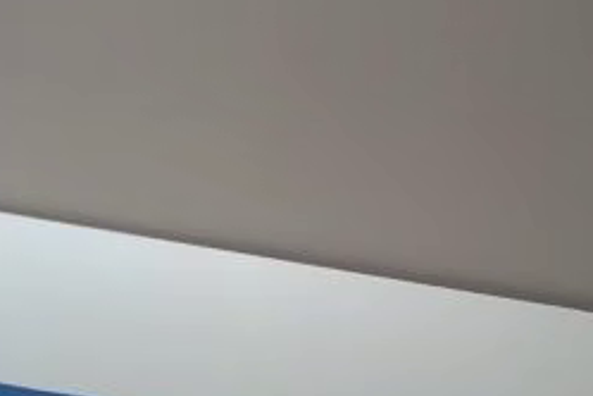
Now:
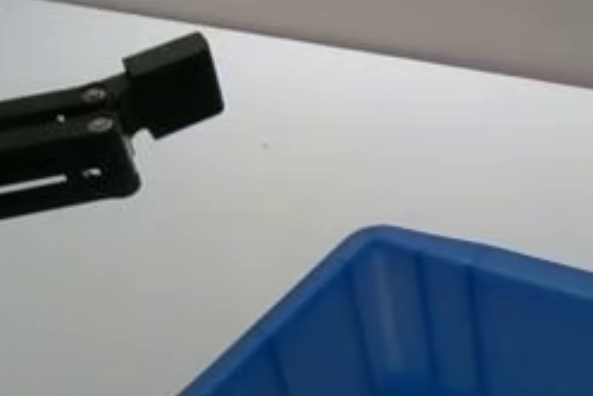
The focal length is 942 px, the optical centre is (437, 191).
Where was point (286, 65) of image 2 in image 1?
out of view
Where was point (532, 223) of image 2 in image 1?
[162, 377]
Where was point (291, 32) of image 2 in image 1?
out of view
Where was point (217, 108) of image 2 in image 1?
out of view
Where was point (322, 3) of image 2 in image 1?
out of view
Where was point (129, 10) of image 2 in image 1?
out of view
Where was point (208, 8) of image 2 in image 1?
out of view
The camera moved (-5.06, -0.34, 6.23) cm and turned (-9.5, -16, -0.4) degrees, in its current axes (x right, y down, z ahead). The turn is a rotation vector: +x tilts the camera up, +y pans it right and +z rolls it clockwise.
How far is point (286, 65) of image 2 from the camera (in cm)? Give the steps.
Match in image 1: out of view, so can't triangulate
Estimated depth ≈ 66.6 cm
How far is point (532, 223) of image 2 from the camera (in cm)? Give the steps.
Match in image 1: (162, 377)
Lens distortion: small
Corrected for the turn = (162, 377) rotated by (9.5, 16, 0.4) degrees = (435, 212)
Shift in x = 435 − 532 = -97 px
Pixels from centre = 435 − 437 = -2 px
Depth = (focal length × move right − pixels from centre × move ahead) / shift = (942 × (-5.06) − (-2) × 6.23) / (-97) = (-4766.52 − (-12.46)) / (-97) = -4754.06 / (-97) = 49.0 cm
